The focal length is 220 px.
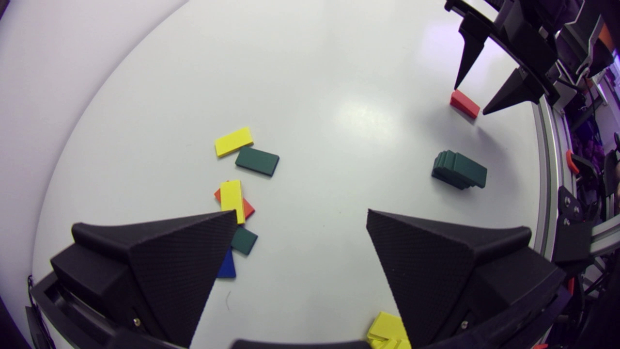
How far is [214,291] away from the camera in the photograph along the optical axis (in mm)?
170

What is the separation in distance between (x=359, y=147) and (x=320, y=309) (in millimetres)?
159

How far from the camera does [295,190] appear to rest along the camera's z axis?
0.672ft

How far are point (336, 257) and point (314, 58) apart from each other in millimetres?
242

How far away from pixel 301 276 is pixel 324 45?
289mm

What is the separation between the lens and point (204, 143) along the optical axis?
238mm

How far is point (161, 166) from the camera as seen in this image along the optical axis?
23.3cm

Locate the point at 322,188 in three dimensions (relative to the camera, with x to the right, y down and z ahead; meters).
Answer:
(0.020, 0.028, 0.203)

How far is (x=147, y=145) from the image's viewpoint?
250 millimetres

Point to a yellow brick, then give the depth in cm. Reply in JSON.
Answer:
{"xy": [232, 200], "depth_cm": 19.5}

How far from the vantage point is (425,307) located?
0.054m

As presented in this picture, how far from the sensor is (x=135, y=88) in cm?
31.2

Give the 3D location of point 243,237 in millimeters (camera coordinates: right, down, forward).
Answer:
(-52, 71, 187)

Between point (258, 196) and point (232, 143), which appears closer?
point (258, 196)

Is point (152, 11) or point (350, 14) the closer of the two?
point (350, 14)

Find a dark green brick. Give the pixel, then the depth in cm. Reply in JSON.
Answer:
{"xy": [243, 240], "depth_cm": 18.5}

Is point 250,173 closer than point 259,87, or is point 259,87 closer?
point 250,173

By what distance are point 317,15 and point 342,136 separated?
0.250 metres

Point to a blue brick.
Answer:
(226, 265)

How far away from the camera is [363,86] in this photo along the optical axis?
24.8 cm
